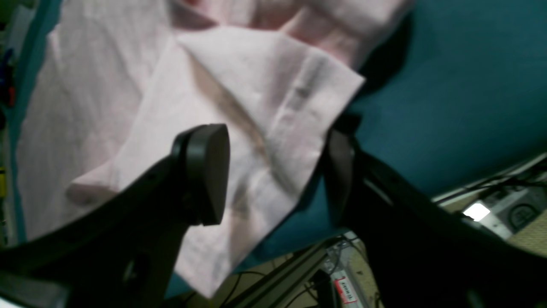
**Question:** I need to know if point <348, 143> is closer than 190 millimeters to the camera.
**Answer:** Yes

**Question:** From this vantage point, how far off is point <199, 144>?
**Answer:** 81 millimeters

**Question:** camera to point <56, 56> distance pls
**Answer:** 332 millimeters

**Question:** what depth is point <70, 74> at
**Answer:** 306 millimeters

